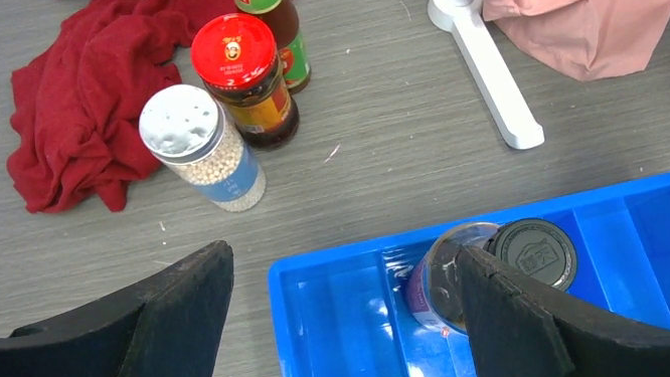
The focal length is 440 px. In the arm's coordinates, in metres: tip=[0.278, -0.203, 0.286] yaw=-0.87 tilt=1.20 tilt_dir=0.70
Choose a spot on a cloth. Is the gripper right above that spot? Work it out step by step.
Cloth: at (76, 107)
Where the gripper would land: (353, 312)
Error right in the image: about -0.264 m
Error up in the image: about 0.188 m
Image right, in the arm's axes = (cos(yaw), sin(yaw)) = (cos(-0.87), sin(-0.87)) = (0.645, -0.764)
Image up, in the arm's axes = (-sin(yaw), cos(yaw)) = (0.764, 0.645)
Move = error right * image right + error up * image up = -0.264 * (0.645, -0.764) + 0.188 * (0.764, 0.645) = (-0.027, 0.323) m
Target = tip + move = (0.278, -0.203) + (-0.027, 0.323) = (0.251, 0.120) m
Distance to move = sqrt((-0.027)^2 + 0.323^2) = 0.324 m
Lined up (within 0.02 m)? 0.324 >= 0.02, so no
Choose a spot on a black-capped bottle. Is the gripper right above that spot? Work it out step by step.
Black-capped bottle: at (536, 252)
Where the gripper would land: (353, 312)
Error right in the image: about 0.072 m
Error up in the image: about 0.001 m
Image right, in the arm's axes = (cos(yaw), sin(yaw)) = (cos(-0.87), sin(-0.87)) = (0.645, -0.764)
Image up, in the arm's axes = (-sin(yaw), cos(yaw)) = (0.764, 0.645)
Move = error right * image right + error up * image up = 0.072 * (0.645, -0.764) + 0.001 * (0.764, 0.645) = (0.047, -0.054) m
Target = tip + move = (0.278, -0.203) + (0.047, -0.054) = (0.325, -0.257) m
Distance to move = sqrt(0.047^2 + (-0.054)^2) = 0.072 m
Lined up (within 0.02 m)? 0.072 >= 0.02, so no
